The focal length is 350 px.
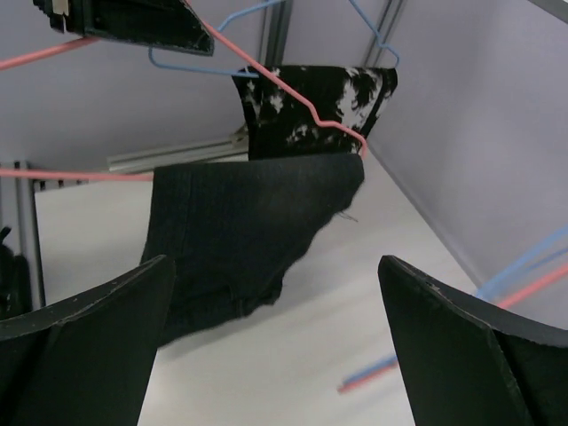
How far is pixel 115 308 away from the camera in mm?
97

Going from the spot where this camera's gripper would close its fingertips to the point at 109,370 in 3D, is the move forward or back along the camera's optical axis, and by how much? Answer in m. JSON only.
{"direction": "back", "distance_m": 0.055}

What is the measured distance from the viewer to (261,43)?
2.029 feet

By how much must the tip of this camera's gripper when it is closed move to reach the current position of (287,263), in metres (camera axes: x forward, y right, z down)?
(0.280, 0.009, 0.038)

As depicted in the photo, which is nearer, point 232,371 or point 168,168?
point 168,168

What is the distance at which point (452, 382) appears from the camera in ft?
0.291

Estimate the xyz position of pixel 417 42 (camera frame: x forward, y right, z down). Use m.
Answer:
(0.695, 0.270, -0.351)

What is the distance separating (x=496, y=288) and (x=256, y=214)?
1.849 feet

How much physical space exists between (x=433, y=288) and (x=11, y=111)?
69.6cm

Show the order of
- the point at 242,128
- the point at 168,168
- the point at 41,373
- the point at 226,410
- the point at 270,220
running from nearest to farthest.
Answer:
the point at 41,373 → the point at 168,168 → the point at 270,220 → the point at 226,410 → the point at 242,128

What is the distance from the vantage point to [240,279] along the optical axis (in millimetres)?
406

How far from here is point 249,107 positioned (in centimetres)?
49.5

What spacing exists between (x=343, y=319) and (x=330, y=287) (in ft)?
0.193

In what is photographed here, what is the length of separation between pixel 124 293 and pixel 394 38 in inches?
31.92

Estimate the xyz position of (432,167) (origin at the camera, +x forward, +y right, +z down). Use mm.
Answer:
(737, 317, -104)

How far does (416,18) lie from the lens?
26.93 inches

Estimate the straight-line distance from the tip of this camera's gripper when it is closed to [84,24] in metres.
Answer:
0.176

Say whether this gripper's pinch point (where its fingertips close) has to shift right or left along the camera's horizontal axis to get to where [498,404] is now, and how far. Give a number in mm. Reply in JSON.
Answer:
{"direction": "right", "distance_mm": 48}

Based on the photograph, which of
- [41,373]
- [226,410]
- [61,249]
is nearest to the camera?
[41,373]

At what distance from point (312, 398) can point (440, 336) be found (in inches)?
18.08

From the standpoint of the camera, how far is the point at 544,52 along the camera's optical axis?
1.668 feet

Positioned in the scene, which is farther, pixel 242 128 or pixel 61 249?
pixel 242 128

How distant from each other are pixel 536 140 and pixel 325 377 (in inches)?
19.51

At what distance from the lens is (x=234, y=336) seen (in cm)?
52.3

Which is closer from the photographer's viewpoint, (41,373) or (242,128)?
(41,373)

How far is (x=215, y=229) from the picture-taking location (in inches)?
12.55

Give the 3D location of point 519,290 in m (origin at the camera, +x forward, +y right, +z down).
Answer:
(0.620, 0.425, 0.135)
